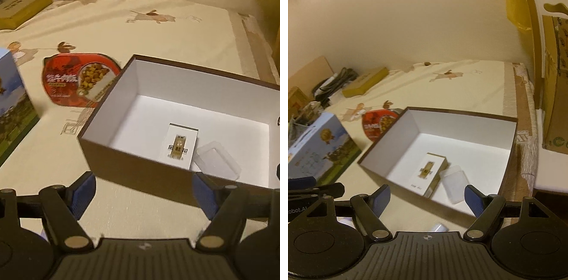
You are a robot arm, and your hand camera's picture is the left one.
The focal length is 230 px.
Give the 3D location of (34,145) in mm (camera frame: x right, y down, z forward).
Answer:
(-237, 16, 479)

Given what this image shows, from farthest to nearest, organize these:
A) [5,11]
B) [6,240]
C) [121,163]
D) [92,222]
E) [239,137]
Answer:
[5,11] > [239,137] > [92,222] > [121,163] > [6,240]

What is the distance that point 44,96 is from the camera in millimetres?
576

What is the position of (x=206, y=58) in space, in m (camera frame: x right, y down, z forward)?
(0.204, -0.246, 0.655)

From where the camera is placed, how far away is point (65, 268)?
0.052m

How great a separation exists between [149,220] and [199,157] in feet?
0.522

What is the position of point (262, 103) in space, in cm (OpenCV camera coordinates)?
(26.5, -7.4, 44.5)

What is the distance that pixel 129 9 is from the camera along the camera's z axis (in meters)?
0.908

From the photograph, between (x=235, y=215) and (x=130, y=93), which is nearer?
(x=235, y=215)

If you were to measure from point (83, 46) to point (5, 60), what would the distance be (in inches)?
15.82

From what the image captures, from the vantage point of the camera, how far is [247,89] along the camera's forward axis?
0.434 meters

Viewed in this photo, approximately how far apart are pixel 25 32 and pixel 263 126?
0.954m

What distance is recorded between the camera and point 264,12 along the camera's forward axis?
843mm

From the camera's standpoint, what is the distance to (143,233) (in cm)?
36.2

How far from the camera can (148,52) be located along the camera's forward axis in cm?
68.9

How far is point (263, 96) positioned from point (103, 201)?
0.382 meters

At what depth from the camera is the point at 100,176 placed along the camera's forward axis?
415 mm

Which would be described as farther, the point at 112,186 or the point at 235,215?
the point at 112,186

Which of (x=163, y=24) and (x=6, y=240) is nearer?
(x=6, y=240)

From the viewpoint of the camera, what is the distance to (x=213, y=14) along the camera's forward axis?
2.801ft

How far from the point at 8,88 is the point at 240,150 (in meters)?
0.494

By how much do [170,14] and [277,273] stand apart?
3.269 ft

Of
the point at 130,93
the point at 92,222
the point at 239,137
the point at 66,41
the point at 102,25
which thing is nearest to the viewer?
the point at 92,222
